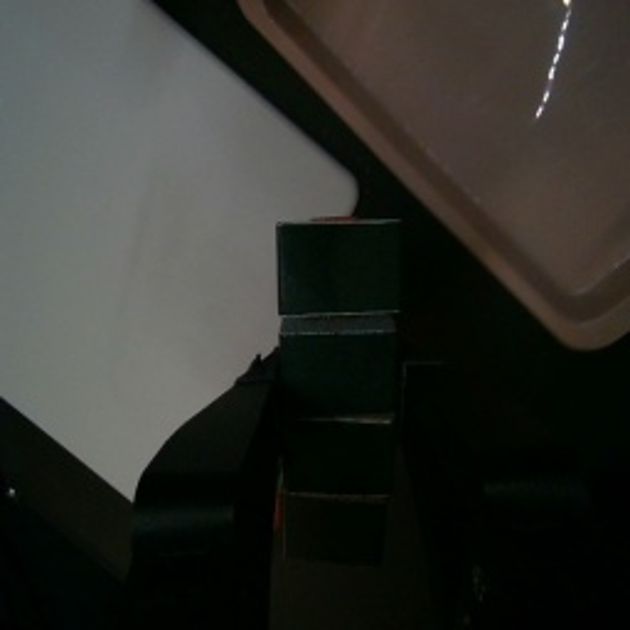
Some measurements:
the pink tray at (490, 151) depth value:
17.8 cm.
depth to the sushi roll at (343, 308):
10.7 cm.
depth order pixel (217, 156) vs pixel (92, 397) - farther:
Pixel (92, 397).
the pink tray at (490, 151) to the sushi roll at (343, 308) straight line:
11.7 cm.
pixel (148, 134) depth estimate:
22.3 cm.
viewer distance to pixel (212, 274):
24.2 cm.
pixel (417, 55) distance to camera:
17.4 cm.
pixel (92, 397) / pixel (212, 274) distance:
13.9 cm.
